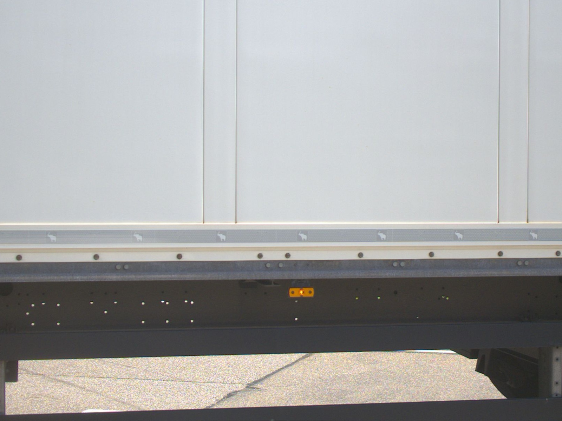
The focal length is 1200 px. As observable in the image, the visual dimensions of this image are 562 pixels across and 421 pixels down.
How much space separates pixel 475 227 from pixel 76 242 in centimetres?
173

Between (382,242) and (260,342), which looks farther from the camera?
(260,342)

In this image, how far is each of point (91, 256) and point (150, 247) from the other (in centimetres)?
33

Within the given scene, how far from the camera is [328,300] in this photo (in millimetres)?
4817

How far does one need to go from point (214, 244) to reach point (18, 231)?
0.82 m

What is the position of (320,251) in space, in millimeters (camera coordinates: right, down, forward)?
(156, 158, 4727)

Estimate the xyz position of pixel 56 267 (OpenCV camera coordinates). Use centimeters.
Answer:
(-91, 23, 486)

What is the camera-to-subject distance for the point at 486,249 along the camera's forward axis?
488 cm

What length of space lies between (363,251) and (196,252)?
2.16 ft

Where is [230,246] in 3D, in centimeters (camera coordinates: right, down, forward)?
(-19, 14, 464)

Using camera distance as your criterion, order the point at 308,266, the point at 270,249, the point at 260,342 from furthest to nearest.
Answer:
the point at 260,342, the point at 308,266, the point at 270,249

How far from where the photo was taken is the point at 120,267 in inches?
193

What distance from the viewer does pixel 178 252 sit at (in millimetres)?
4633

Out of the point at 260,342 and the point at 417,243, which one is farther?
the point at 260,342

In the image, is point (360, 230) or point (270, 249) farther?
point (360, 230)

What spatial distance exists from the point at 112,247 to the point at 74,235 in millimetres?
315

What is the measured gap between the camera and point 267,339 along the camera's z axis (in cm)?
719

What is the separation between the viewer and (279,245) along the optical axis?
15.5 feet

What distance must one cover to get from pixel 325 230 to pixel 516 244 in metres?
0.79

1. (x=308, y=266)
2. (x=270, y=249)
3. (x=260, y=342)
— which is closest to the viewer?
(x=270, y=249)

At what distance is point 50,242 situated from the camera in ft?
15.1

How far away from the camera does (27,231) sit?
4.82m

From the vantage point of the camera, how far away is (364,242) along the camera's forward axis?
4760mm
